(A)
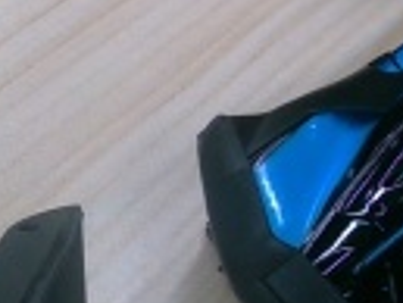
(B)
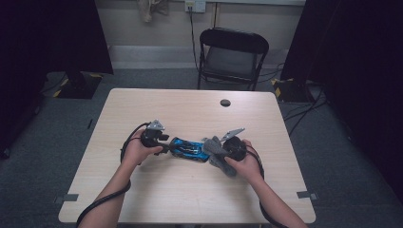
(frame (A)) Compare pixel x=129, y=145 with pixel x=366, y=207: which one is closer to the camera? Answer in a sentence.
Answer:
Pixel x=366, y=207 is in front.
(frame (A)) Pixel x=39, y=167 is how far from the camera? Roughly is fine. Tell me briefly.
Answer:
Roughly 0.15 m.
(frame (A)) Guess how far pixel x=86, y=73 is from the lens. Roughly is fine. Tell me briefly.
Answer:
Maybe 0.16 m.
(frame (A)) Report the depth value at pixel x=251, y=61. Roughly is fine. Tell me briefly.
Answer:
0.17 m, roughly.
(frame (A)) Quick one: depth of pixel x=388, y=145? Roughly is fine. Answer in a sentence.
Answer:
I'd say 0.13 m.
